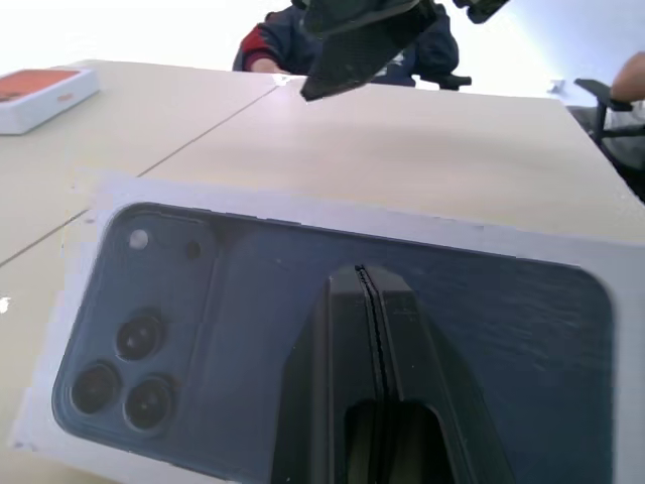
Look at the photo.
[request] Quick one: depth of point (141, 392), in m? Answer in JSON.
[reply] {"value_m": 0.122}
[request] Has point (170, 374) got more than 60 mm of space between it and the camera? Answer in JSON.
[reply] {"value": true}
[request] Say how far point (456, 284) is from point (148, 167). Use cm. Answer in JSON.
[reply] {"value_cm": 31.1}
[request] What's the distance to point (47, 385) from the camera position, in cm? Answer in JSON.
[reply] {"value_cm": 12.6}
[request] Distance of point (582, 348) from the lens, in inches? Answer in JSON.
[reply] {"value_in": 4.3}
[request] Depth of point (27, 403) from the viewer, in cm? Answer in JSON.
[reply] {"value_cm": 12.7}
